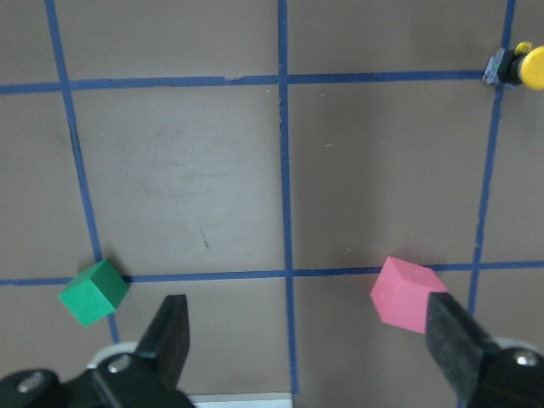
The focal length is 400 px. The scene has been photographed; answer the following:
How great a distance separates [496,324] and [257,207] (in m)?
0.36

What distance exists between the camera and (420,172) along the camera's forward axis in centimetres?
46.4

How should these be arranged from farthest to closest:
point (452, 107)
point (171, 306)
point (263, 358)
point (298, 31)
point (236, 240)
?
1. point (263, 358)
2. point (236, 240)
3. point (452, 107)
4. point (298, 31)
5. point (171, 306)

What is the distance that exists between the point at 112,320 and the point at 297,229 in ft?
0.91

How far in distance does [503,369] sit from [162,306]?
3.90 inches

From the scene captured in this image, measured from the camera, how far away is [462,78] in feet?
1.41

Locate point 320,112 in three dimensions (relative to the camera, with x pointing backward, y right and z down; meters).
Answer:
(-0.441, 0.046, -0.100)

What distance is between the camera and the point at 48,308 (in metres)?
0.52

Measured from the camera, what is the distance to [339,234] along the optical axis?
1.606 ft

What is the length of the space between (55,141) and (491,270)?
0.55 metres

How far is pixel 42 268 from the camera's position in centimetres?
50.3

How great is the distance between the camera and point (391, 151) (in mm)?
456

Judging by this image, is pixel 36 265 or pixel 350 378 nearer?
pixel 36 265

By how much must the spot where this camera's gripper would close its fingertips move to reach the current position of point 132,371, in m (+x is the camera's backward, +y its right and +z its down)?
(0.064, -0.047, 0.002)

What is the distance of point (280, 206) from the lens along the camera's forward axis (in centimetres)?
47.8

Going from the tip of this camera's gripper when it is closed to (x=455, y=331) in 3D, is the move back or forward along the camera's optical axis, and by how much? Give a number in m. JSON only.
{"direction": "back", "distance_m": 0.040}

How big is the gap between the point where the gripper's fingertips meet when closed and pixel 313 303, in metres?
0.38

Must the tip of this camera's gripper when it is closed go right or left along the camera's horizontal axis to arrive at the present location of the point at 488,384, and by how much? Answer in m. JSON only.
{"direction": "right", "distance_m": 0.033}

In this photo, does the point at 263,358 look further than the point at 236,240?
Yes

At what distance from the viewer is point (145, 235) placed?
48.9 cm

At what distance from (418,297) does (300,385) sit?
0.769 feet

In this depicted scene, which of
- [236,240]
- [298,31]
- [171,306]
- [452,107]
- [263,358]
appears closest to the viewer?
[171,306]

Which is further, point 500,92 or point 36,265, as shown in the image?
point 36,265

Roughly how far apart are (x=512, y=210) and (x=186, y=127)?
15.73 inches

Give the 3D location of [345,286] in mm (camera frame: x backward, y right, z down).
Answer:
(-514, 86, 109)

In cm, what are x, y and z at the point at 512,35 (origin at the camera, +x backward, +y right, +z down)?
(-41.5, 24.5, -17.6)

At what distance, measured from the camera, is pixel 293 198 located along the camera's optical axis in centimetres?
47.4
